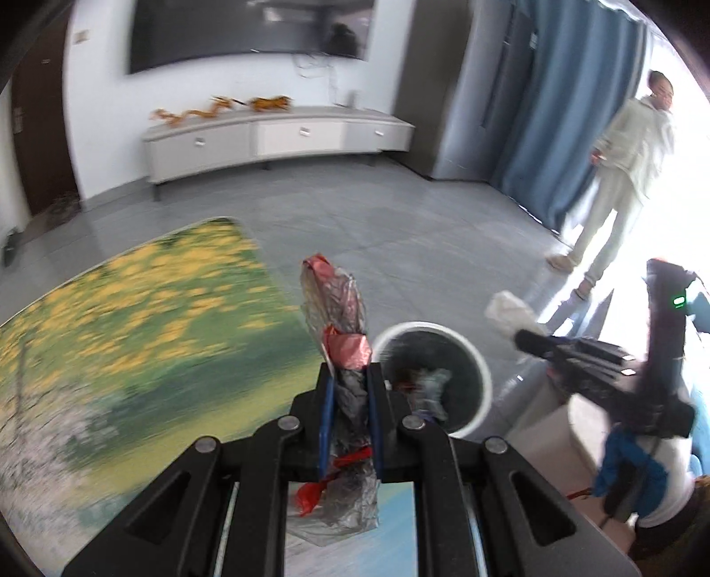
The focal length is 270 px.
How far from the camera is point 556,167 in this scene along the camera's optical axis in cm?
151.8

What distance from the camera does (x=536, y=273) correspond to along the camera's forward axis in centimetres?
127.8

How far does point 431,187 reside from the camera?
1.786 metres

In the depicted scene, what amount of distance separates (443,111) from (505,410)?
1.821 m

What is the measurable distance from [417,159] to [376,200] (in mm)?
737

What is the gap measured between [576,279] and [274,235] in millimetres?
1849

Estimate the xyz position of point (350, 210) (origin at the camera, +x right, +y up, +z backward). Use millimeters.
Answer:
(-4, 455, -1353)

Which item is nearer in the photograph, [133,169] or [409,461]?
[409,461]

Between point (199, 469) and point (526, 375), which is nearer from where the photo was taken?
point (199, 469)

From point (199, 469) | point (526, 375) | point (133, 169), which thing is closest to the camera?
point (199, 469)

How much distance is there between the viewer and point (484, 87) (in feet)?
4.388

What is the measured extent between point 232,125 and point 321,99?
2.442 ft

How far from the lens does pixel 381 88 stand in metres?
1.667

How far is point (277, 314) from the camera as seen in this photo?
25.9 centimetres

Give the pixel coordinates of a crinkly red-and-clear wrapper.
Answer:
(337, 311)

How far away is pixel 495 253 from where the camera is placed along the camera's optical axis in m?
1.321

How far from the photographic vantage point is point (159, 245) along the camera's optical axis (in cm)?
30.8

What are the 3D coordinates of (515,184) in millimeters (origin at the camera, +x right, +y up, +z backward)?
(1447, 1013, -1936)
